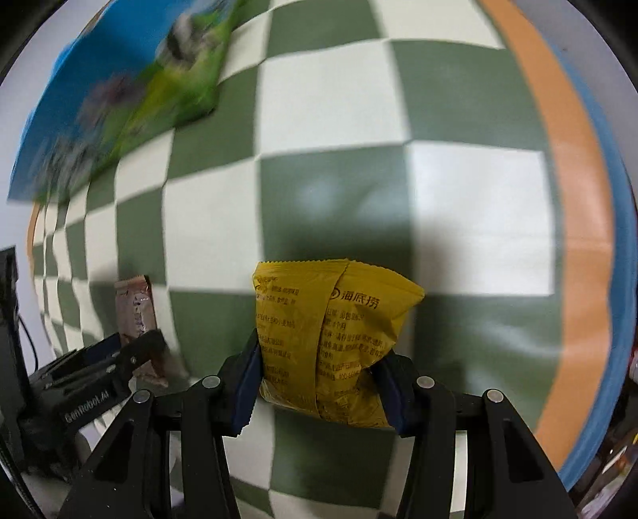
- How much more remote from the camera is pixel (121, 182) than pixel (420, 153)? Reply in plain English.
- Pixel (121, 182) is farther by 59 mm.
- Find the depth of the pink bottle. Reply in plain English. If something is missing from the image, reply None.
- None
- In terms of distance from the camera, does the yellow packet exceed pixel (227, 282)? Answer yes or no. If something is missing from the image, reply None.
- no
